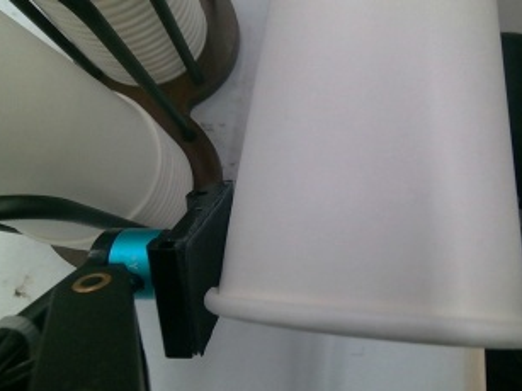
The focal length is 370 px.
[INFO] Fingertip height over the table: 4.3 inches
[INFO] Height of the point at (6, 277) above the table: 0.0 inches
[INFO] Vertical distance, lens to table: 8.7 inches
